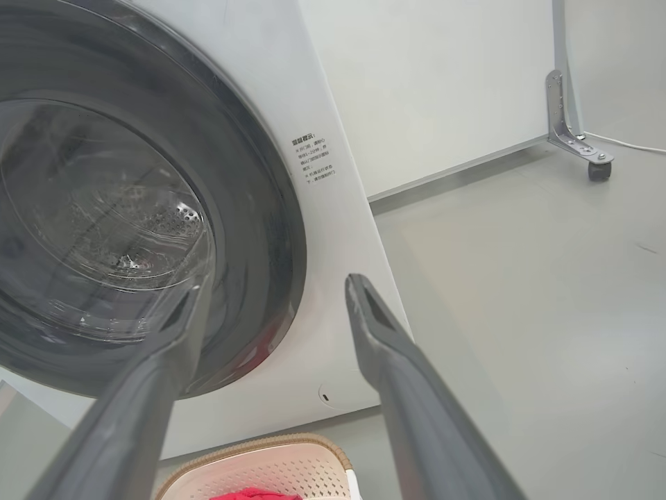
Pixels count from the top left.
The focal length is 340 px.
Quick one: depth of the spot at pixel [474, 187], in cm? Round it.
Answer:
I'd estimate 104 centimeters.
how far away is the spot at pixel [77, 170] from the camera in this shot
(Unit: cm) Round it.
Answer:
Approximately 34 centimeters.
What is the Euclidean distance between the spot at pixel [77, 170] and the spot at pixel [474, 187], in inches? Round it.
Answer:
Approximately 38 inches.
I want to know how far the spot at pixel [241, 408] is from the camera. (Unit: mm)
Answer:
Maybe 514 millimeters.
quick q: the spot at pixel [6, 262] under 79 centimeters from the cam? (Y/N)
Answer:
Y
